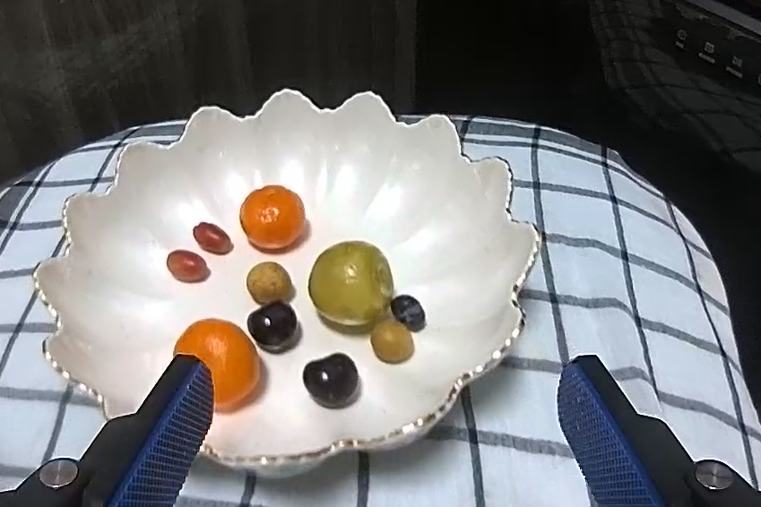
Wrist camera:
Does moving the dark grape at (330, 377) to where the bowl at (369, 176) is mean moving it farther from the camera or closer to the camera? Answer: farther
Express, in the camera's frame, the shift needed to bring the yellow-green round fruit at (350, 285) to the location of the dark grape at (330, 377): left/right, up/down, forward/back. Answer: left: 0.9cm; down: 4.4cm; back: 2.5cm
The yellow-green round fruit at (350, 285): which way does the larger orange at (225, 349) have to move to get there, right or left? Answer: right
